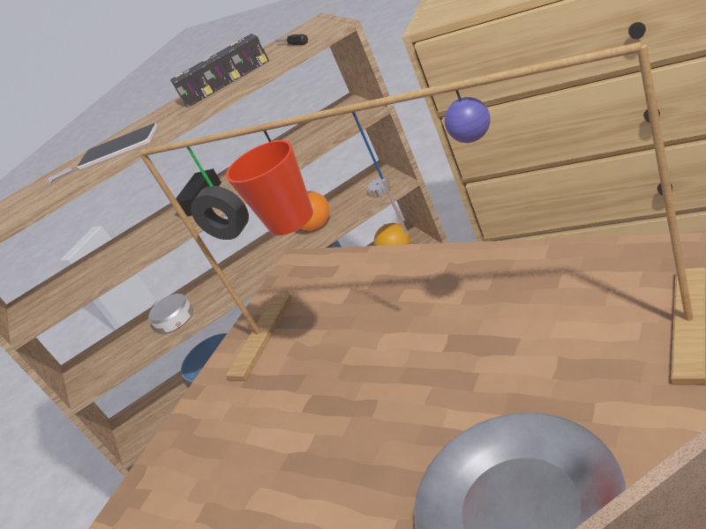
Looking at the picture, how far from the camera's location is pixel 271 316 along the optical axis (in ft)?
3.405

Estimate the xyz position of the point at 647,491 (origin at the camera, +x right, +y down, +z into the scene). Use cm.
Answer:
(20.5, 15.9, 49.8)

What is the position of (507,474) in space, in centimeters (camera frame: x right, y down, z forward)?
(15.0, 20.3, 68.8)

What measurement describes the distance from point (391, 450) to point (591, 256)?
0.352 meters

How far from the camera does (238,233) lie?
2.822 feet

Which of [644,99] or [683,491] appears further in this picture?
[644,99]

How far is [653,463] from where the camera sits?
64.4 cm

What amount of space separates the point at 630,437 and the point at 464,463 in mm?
159

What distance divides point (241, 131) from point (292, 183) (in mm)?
91

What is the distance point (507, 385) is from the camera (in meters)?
0.779

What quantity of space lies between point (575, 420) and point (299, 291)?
0.492 metres

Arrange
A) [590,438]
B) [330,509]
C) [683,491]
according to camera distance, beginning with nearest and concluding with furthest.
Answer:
[683,491] → [590,438] → [330,509]

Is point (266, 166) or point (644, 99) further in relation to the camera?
point (644, 99)

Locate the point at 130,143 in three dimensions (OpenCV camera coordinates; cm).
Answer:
(-38.9, -21.2, 124.3)

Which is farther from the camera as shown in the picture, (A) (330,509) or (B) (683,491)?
(A) (330,509)

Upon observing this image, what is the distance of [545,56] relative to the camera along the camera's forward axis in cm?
127.5

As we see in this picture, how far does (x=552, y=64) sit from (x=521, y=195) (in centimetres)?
89.6

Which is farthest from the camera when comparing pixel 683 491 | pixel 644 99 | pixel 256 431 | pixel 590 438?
pixel 644 99

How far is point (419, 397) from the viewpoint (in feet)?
2.681

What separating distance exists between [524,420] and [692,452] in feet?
0.713

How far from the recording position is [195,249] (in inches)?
112.48

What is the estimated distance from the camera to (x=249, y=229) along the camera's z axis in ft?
9.222

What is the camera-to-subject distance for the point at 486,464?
705 millimetres
